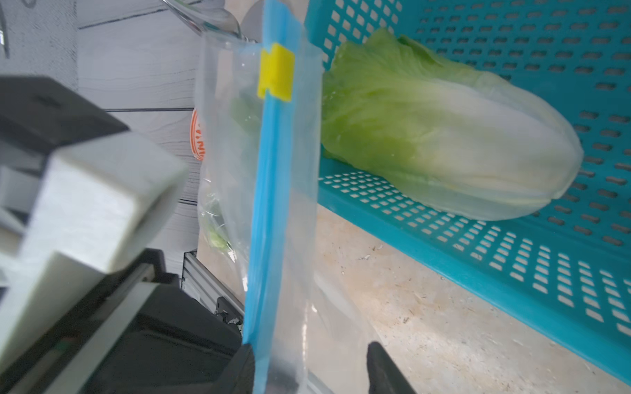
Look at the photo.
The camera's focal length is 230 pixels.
**Question:** How much more depth does point (x=592, y=27) have than point (x=121, y=324)?
**Answer:** 8.5 cm

**Question:** How much more depth does point (x=484, y=77) have than point (x=371, y=347)?
**Answer:** 7.9 cm

**Question:** How much more depth does point (x=417, y=58) have than point (x=172, y=333)?
**Answer:** 8.1 cm

**Question:** How much is the distance from point (x=371, y=347) to point (x=121, y=324)?
**Answer:** 9.8 cm

